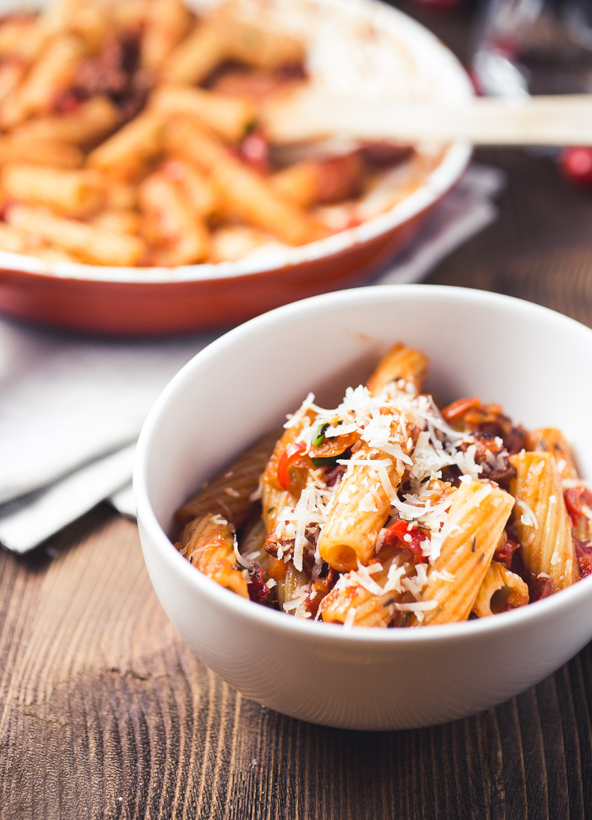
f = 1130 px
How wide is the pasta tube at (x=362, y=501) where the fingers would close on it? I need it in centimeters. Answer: About 1.4 cm.
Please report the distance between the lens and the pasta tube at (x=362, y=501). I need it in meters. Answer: About 0.268 m.
